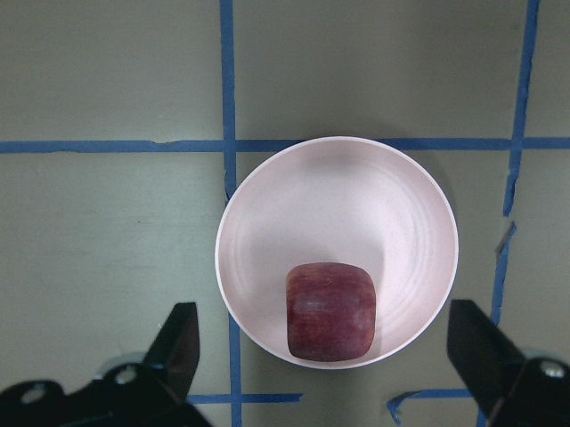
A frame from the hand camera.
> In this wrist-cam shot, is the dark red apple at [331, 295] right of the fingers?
Yes.
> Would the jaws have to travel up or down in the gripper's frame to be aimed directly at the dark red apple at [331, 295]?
down
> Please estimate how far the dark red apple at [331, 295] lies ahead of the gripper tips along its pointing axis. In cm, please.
12.9
